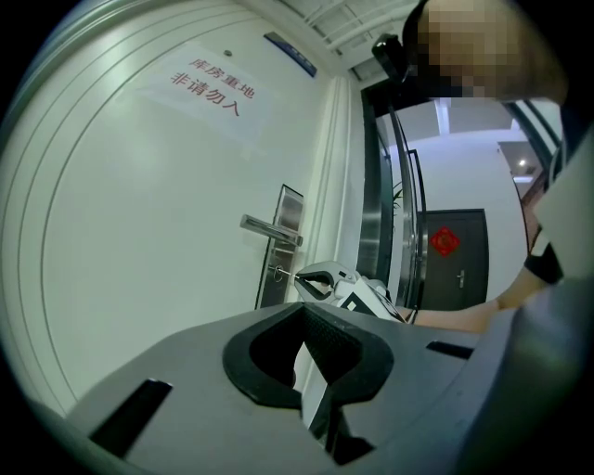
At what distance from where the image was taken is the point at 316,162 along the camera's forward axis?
16.03 inches

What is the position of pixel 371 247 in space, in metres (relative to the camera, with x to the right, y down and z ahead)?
(0.292, 0.039, 0.520)

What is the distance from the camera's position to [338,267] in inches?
8.87

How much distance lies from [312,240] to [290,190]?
0.141 meters

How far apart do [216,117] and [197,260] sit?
285 mm

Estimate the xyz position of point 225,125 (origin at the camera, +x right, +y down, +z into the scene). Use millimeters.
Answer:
(-151, -231, 223)

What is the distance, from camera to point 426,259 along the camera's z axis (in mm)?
920

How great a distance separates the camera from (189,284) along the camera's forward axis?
19.7 cm

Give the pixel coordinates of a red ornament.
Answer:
(445, 244)

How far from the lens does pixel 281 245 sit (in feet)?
1.056

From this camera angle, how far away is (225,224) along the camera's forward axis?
24.3 centimetres

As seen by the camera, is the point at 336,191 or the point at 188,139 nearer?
the point at 188,139

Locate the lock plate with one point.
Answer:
(279,244)

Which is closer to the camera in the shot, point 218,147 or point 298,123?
point 218,147

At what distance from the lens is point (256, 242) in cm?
28.6

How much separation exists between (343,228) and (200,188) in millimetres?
409

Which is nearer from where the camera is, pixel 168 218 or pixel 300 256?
pixel 168 218

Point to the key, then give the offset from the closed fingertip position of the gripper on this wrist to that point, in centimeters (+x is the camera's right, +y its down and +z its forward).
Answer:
(288, 274), offset (-3.3, 3.6, 22.3)

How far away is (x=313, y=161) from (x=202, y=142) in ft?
1.010

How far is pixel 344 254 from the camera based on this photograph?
457 millimetres
